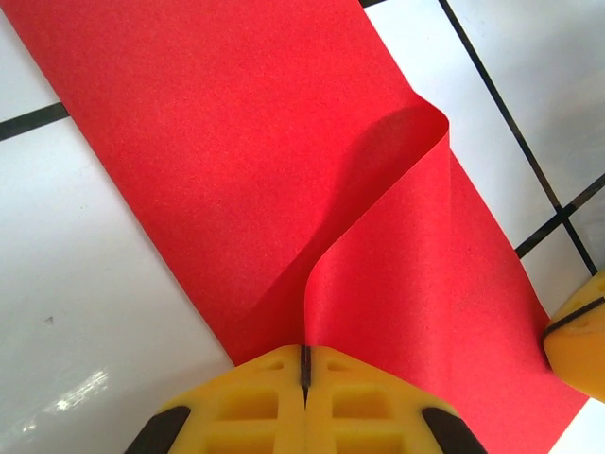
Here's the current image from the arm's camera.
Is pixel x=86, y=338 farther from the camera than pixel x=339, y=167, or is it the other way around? pixel x=339, y=167
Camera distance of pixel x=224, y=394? 6.9 centimetres
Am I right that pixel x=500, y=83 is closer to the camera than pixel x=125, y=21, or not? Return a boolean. false
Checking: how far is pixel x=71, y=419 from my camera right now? 7.9 centimetres
